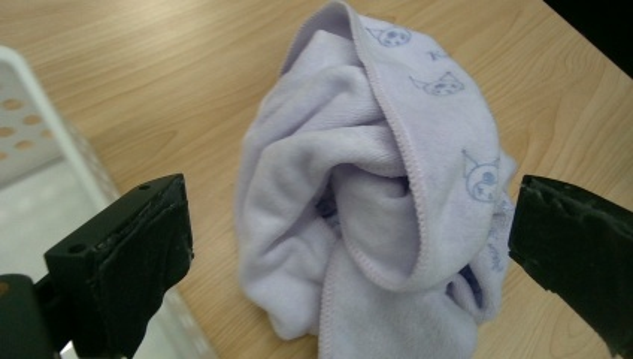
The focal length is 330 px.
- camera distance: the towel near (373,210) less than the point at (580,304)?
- No
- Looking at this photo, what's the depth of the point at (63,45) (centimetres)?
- ~25.5 centimetres
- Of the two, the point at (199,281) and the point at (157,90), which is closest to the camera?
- The point at (199,281)
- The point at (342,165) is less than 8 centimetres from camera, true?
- No
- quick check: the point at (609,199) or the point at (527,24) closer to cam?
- The point at (609,199)
